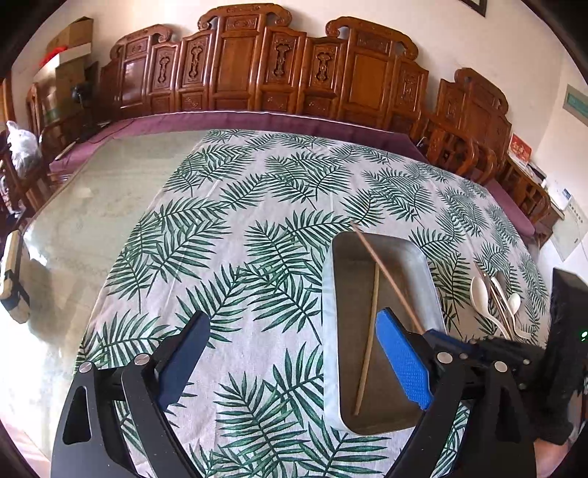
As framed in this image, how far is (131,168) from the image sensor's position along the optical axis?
0.388m

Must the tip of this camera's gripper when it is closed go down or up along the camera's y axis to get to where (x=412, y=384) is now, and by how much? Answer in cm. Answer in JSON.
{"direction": "down", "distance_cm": 1.9}

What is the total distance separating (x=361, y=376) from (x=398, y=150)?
97.1 cm

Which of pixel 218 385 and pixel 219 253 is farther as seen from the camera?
pixel 219 253

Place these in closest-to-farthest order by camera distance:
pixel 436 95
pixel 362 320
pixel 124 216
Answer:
pixel 362 320 < pixel 124 216 < pixel 436 95

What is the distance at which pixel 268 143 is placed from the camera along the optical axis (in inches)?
19.27

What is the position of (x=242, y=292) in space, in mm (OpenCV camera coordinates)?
(-57, 47, 244)

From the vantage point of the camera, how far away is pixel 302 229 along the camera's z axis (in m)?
0.317

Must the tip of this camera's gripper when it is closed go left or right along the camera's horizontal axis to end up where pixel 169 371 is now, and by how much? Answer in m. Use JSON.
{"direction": "left", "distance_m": 0.047}

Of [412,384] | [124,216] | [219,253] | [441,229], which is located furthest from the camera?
[441,229]

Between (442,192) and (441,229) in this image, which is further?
(442,192)

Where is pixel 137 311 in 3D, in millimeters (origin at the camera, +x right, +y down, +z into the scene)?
(-177, 70, 206)

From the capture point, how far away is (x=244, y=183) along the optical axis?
0.374m

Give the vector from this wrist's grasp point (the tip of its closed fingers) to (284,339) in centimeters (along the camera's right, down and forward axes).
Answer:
(-0.9, 5.5, 8.5)

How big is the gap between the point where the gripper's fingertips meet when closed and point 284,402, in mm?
114

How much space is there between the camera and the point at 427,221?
375mm

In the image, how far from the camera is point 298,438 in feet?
0.497

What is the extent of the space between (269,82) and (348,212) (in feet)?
3.284

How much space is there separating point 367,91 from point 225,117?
737 millimetres

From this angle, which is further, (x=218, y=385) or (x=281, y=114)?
(x=281, y=114)

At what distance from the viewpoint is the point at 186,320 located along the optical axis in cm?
21.3

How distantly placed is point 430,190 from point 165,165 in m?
0.607

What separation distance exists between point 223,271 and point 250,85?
1116mm

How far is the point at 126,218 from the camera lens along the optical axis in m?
0.294

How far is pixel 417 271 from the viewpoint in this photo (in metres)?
0.247

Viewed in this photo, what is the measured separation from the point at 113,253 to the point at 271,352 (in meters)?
0.260

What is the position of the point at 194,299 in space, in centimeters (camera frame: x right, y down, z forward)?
(-10.9, 5.4, 23.0)
